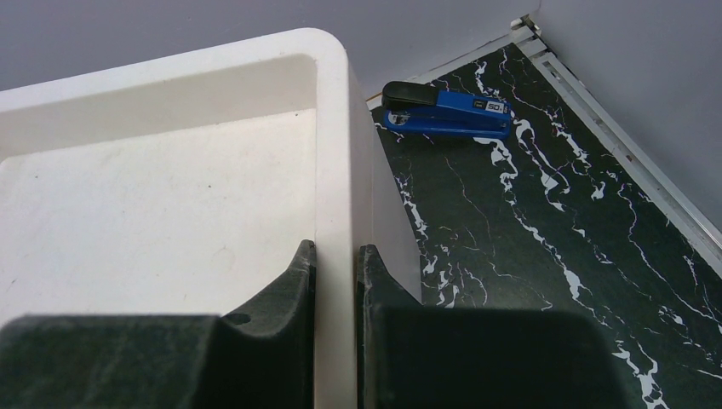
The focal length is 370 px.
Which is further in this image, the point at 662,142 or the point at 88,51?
the point at 662,142

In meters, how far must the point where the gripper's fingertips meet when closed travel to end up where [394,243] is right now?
0.072

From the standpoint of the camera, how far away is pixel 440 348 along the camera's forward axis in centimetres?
3.2

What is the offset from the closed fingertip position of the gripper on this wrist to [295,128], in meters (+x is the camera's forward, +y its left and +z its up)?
(0.042, 0.026, 0.059)

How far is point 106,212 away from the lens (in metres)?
0.206

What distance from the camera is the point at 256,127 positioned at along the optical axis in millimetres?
196

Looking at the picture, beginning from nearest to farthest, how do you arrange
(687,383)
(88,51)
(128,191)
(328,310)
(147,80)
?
1. (328,310)
2. (147,80)
3. (128,191)
4. (687,383)
5. (88,51)

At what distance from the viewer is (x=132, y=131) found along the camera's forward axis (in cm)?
21.1

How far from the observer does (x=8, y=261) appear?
21.3cm

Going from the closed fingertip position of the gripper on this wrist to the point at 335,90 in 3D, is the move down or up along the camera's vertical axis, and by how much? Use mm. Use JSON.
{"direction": "up", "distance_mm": 65}

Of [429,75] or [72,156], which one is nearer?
[72,156]

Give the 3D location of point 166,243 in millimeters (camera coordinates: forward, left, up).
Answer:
(189, 101, -18)

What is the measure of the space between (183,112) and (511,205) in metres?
0.329

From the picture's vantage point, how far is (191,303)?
0.174 m

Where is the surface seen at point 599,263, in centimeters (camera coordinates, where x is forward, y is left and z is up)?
(35.4, -23.1, -5.3)

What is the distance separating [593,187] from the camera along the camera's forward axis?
1.263 ft

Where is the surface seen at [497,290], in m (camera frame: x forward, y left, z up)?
(0.365, -0.135, -0.082)

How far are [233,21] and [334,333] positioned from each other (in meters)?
0.356

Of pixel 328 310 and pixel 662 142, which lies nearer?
pixel 328 310

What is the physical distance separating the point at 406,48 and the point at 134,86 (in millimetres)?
366

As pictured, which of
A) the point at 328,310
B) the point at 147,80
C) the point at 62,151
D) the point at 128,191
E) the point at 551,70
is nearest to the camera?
the point at 328,310

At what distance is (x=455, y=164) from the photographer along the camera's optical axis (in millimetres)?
430

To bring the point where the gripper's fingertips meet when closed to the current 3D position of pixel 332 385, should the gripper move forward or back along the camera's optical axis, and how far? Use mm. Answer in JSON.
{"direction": "back", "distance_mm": 38}

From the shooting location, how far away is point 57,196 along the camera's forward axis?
0.719 feet

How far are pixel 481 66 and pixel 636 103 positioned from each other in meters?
0.179

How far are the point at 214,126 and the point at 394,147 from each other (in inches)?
11.12

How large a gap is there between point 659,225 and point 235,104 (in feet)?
1.311
